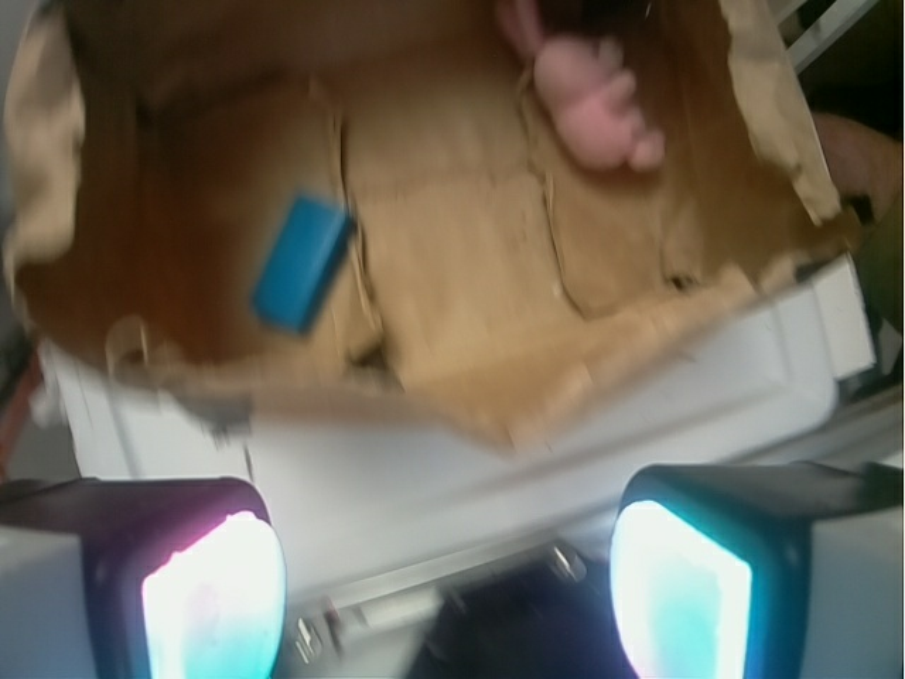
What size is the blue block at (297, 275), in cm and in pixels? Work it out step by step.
Real span: about 6.5 cm
Edges: (276, 325), (329, 205)
Span in the image = sqrt((329 - 276)^2 + (325 - 205)^2) = 131 px
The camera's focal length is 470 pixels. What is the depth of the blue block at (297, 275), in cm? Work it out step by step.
Depth = focal length * real span / span in the image = 470 * 6.5 / 131 = 23.3 cm
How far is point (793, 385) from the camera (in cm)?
24.8
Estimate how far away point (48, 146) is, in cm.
13.1
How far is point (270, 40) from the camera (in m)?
0.22
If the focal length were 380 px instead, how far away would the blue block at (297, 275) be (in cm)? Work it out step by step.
Depth = focal length * real span / span in the image = 380 * 6.5 / 131 = 18.9 cm
